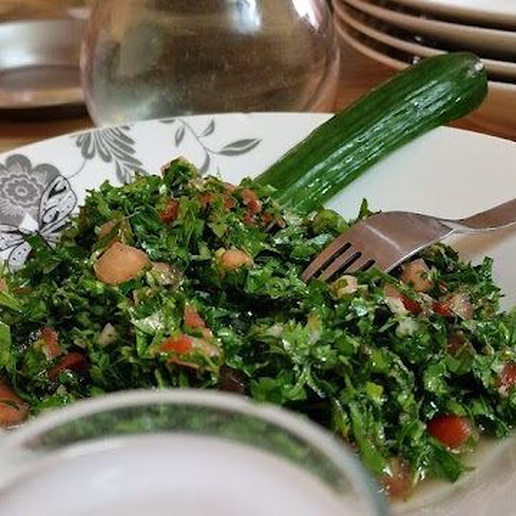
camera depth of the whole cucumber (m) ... 0.579
